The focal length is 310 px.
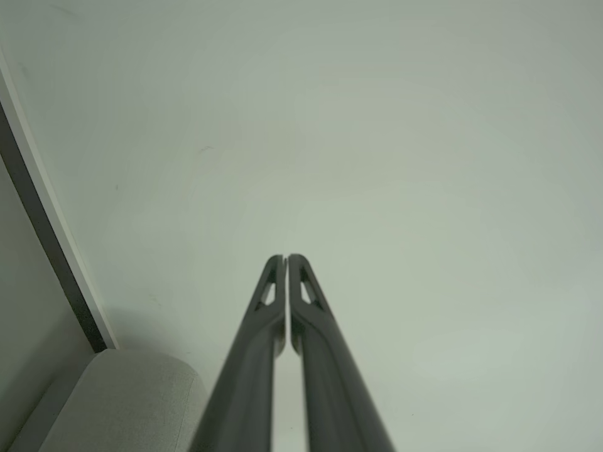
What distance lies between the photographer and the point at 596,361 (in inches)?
34.95

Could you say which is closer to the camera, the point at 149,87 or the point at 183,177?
the point at 149,87

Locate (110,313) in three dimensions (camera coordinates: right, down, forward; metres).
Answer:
(-0.488, 0.225, 0.737)

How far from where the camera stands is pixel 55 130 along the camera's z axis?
512 mm

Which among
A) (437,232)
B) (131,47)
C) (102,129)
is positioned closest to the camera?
(131,47)

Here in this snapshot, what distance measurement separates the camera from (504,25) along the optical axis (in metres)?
0.486

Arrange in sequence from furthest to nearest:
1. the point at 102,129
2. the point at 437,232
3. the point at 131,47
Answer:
the point at 437,232
the point at 102,129
the point at 131,47

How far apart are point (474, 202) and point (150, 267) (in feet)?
2.311

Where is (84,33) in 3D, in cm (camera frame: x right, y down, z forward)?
(-33.3, -29.8, 44.6)

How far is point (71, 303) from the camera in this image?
0.704 meters

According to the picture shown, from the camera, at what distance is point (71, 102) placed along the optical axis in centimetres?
49.2

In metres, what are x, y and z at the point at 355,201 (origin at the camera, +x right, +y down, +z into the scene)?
(0.106, -0.048, 0.621)

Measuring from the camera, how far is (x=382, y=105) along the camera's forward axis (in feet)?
1.752

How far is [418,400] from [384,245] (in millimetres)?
626

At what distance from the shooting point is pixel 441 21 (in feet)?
1.572

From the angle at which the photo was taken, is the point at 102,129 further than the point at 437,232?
No

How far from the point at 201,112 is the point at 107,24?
7.19 inches

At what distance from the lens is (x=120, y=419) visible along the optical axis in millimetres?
515

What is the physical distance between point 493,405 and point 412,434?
29.4cm

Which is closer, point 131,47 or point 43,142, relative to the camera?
point 131,47

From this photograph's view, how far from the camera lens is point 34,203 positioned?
0.572 m

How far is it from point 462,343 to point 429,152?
0.557m

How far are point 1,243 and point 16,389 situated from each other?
29.6 cm
